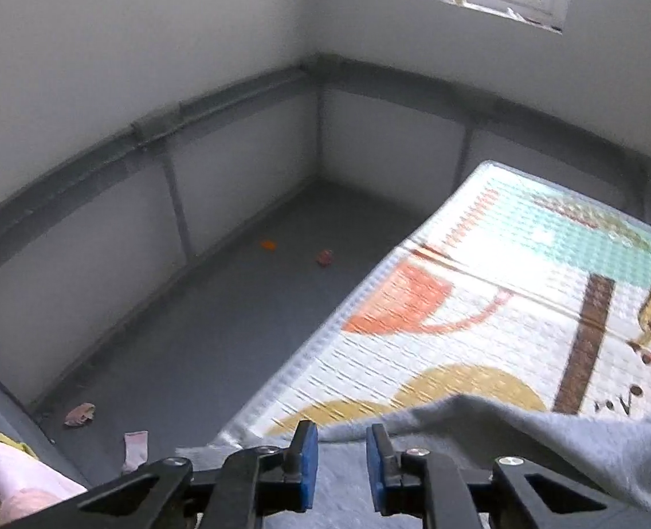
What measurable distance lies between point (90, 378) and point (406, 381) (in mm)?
1113

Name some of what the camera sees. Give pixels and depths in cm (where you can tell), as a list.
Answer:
- grey garment [645,456]
- patterned play mat [502,290]: 40.6 cm

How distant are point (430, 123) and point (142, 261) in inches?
40.74

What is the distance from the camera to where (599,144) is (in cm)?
108.5

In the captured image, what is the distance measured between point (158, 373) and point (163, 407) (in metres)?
0.114

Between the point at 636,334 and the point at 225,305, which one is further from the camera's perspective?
the point at 225,305

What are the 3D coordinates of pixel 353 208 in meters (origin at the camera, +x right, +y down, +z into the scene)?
(0.109, -0.225, 1.708)

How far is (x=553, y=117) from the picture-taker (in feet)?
3.780

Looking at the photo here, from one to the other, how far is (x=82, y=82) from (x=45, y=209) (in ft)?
0.990

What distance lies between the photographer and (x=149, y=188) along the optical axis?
1.103 m

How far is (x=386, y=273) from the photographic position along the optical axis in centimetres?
43.4

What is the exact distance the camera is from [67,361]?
104.4 cm

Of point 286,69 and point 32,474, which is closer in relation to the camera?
point 32,474

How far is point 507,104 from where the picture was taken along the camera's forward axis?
3.982ft

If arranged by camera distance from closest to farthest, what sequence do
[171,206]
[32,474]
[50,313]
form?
[32,474] < [50,313] < [171,206]

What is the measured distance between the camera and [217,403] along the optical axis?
1.075m

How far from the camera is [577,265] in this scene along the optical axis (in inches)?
17.63

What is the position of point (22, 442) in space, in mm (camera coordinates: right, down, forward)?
(-448, 239, 473)
